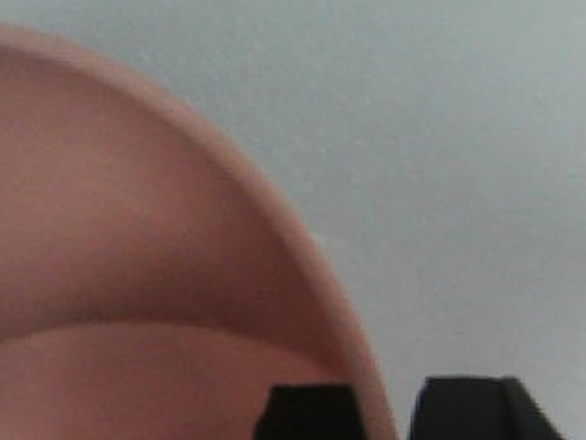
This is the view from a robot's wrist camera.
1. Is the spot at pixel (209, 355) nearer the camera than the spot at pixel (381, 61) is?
Yes
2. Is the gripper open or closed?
Slightly open
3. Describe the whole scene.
A round, pinkish-red bowl-like container fills the left side of the view, with its curved rim running from the upper left to the bottom. It sits against a plain, pale grey surface. Two dark gripper fingertips show at the bottom edge, one on each side of the rim.
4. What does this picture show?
It shows a close-up of part of a pinkish-red, bowl-like container on a plain grey surface, with two black gripper fingertips at its rim.
